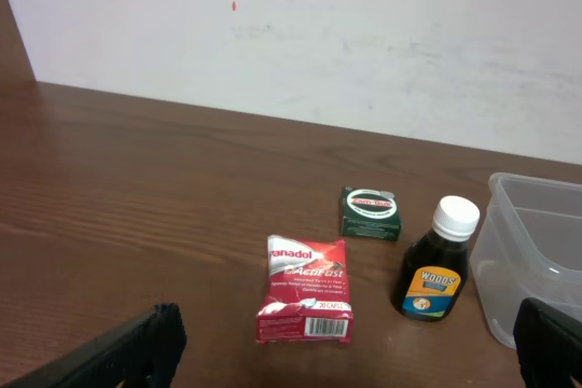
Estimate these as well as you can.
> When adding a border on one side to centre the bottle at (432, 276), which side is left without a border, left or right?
left
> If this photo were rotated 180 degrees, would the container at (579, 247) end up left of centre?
yes
